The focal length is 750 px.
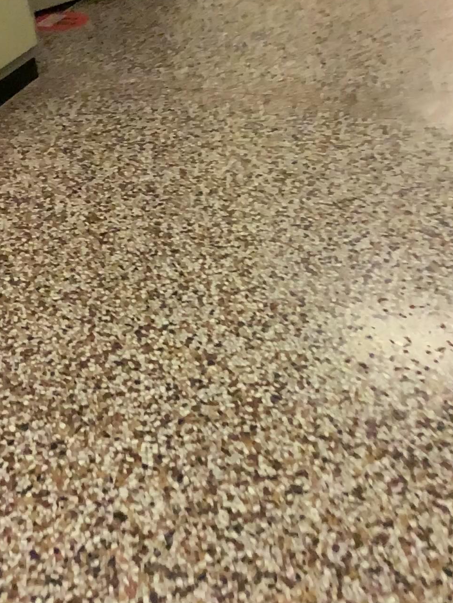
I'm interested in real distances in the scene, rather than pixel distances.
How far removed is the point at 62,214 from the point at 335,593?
150 centimetres

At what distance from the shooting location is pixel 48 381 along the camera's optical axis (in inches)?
68.0

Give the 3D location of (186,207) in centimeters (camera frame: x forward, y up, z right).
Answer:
(232, 29, -12)

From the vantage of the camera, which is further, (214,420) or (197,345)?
(197,345)

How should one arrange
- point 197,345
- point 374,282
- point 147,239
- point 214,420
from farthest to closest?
1. point 147,239
2. point 374,282
3. point 197,345
4. point 214,420

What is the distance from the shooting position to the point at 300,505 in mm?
1401

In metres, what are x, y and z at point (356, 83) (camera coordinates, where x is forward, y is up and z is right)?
(3.02, 0.86, 0.52)

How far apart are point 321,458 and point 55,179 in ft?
4.82

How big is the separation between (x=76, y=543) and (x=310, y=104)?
6.61 feet

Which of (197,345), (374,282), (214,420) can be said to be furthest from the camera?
(374,282)

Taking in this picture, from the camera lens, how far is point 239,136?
269cm

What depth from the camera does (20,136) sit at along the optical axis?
2.81 m

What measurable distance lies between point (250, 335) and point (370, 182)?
82 centimetres

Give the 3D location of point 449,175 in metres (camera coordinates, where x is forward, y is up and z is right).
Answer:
(2.37, 0.39, 0.70)

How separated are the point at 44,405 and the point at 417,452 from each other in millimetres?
807

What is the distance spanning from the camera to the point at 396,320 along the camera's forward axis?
5.94 feet

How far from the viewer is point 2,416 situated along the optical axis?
5.40 ft

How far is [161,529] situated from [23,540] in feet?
0.85

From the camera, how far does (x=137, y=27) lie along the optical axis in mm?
3775

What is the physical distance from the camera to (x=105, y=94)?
310 cm

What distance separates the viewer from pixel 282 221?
2215 millimetres

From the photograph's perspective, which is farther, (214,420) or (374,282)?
(374,282)
